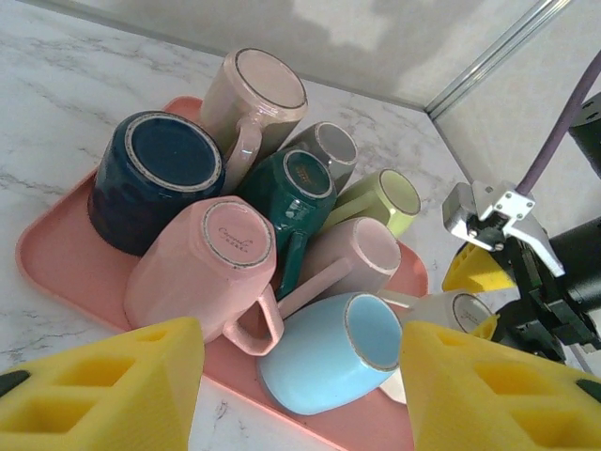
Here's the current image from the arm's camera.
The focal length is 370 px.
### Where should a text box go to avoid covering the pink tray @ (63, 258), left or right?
right

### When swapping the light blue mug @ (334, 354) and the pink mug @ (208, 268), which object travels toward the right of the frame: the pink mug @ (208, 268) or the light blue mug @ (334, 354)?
the pink mug

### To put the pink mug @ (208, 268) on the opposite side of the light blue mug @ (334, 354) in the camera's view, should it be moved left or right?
right

